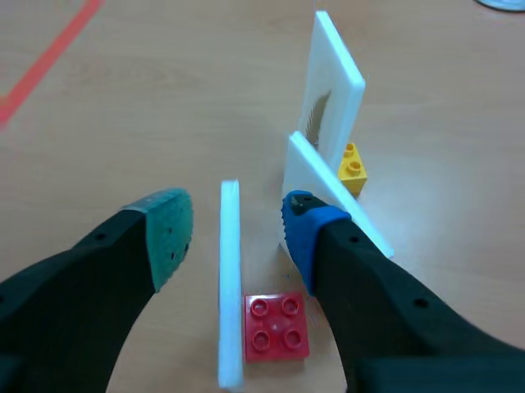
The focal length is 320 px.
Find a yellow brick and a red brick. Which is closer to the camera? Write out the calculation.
Yellow brick: pixel (353, 168), depth ~ 22.3 cm
Red brick: pixel (276, 327), depth ~ 17.8 cm
Comparison: 17.8 < 22.3
Answer: red brick
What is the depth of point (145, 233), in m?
0.09
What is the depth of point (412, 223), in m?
0.23
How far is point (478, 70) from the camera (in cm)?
32.3
